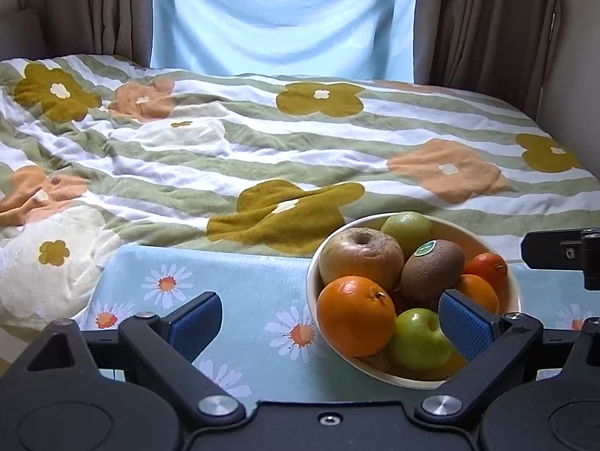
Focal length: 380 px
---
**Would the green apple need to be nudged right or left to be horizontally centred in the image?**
left

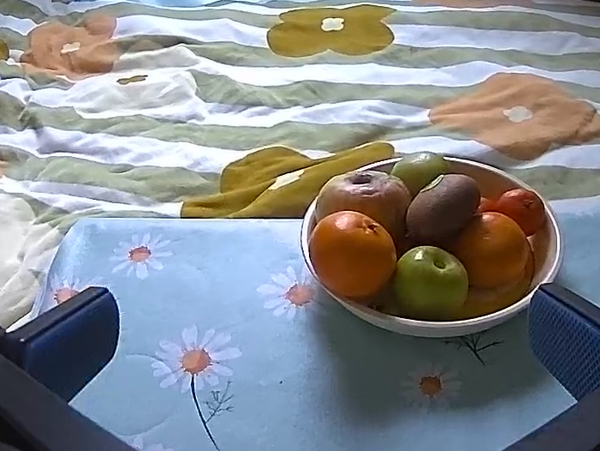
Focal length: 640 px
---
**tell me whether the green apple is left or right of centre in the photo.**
right

